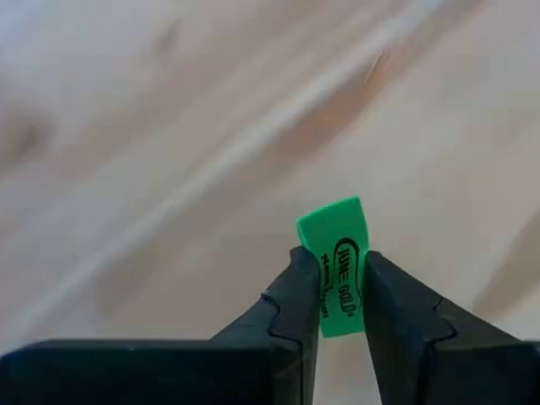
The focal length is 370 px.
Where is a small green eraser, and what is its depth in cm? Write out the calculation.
Pixel: (331, 226)
Edges: (326, 206), (356, 331)
Apparent size = sqrt((356 - 326)^2 + (331 - 206)^2) = 129 px
Physical size ≈ 3.8 cm
Distance = focal length * physical size / apparent size = 370 * 3.8 / 129 = 10.9 cm
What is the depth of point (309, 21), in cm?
13.7
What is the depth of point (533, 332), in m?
0.149
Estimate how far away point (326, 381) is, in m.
0.131
